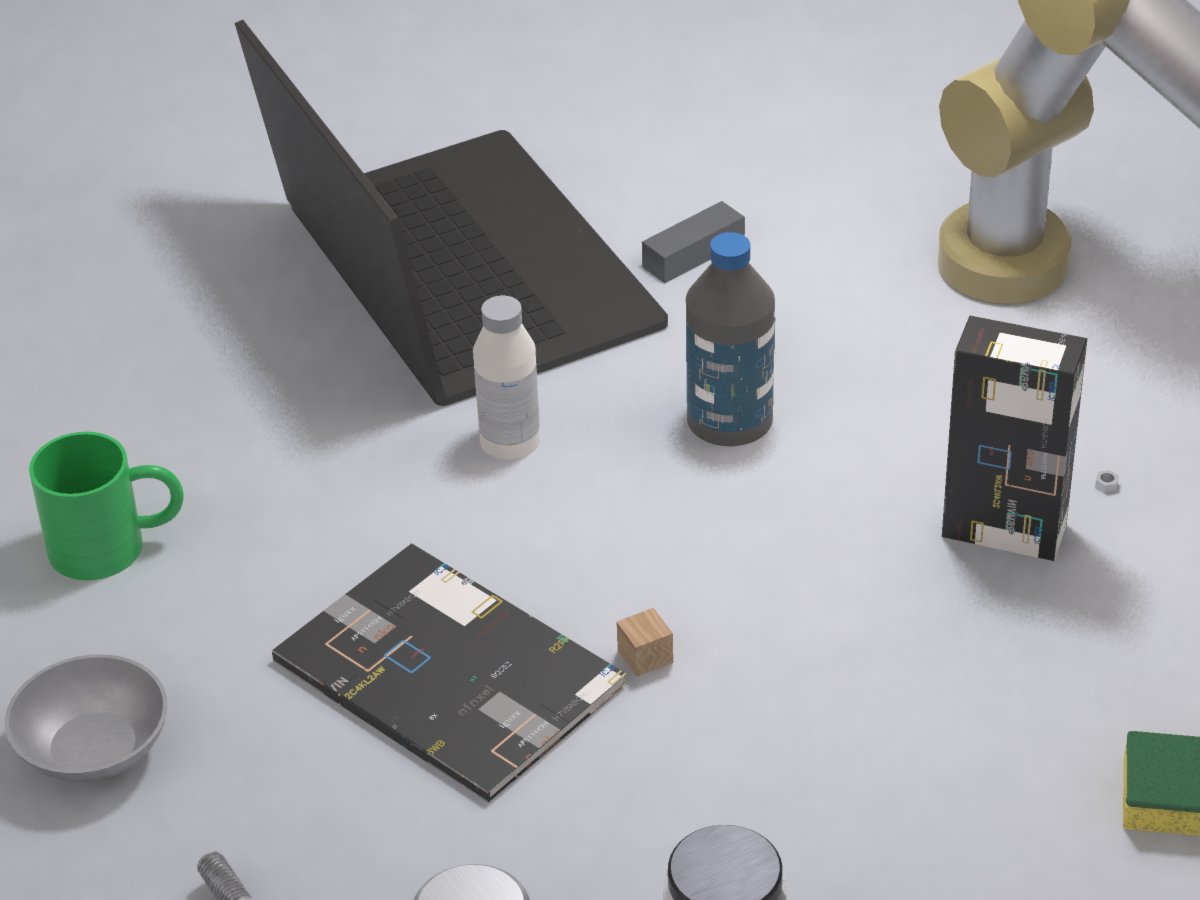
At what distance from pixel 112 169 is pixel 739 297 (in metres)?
0.675

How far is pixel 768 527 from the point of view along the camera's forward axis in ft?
6.967

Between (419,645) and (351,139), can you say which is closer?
(419,645)

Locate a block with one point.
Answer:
(689, 241)

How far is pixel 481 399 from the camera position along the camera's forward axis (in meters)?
2.161

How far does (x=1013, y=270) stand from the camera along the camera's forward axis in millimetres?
2293

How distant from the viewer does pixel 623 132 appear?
251.6 centimetres

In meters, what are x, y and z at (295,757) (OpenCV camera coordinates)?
(-0.213, 0.215, 1.962)

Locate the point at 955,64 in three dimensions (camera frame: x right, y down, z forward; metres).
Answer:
(0.327, -0.355, 2.581)

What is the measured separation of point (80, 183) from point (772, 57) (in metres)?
0.643

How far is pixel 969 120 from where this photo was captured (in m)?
2.229

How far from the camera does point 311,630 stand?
80.29 inches

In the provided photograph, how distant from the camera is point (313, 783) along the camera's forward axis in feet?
6.375

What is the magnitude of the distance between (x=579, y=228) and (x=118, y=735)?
654 millimetres

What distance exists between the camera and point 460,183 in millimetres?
2444

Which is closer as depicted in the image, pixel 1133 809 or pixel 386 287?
pixel 1133 809

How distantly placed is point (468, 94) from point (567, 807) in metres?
0.868

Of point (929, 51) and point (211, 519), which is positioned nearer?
point (211, 519)
